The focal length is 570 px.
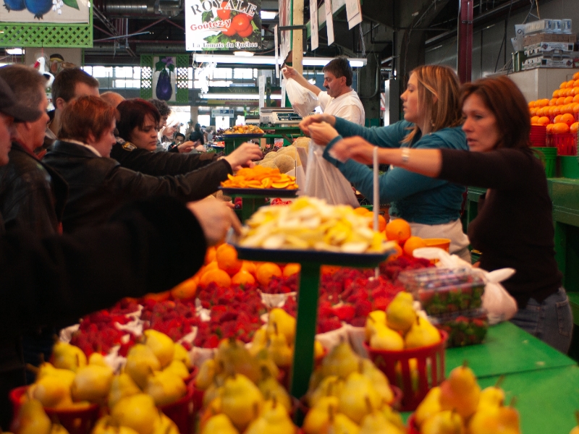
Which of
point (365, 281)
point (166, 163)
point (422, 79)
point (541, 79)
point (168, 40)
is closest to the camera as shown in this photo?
point (365, 281)

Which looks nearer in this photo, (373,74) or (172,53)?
(373,74)

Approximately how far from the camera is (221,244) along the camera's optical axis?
8.89 ft

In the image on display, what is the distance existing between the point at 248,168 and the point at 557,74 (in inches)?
190

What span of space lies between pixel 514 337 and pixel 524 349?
0.35ft

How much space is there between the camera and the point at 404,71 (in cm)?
1136

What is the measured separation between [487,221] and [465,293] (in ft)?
1.81

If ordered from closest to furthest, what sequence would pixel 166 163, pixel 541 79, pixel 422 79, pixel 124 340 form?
pixel 124 340, pixel 422 79, pixel 166 163, pixel 541 79

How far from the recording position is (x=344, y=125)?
340 centimetres

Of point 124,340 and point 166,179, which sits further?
point 166,179

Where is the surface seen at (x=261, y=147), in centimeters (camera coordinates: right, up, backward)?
(-44, 110, -905)

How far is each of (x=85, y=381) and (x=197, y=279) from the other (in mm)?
1131

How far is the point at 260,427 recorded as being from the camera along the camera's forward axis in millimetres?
959

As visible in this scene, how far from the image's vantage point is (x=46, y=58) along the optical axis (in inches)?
334

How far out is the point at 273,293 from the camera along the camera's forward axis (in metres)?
2.07

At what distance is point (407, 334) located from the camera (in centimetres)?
143

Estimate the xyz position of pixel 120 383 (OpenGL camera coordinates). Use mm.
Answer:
(-330, -324, -1121)

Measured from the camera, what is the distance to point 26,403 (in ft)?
3.50

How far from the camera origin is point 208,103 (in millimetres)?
26156

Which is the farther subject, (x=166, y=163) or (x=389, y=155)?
(x=166, y=163)

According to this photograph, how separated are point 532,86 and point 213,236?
631cm

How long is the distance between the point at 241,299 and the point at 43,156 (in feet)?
6.57

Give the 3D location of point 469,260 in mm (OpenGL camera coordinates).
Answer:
(966, -235, -3086)
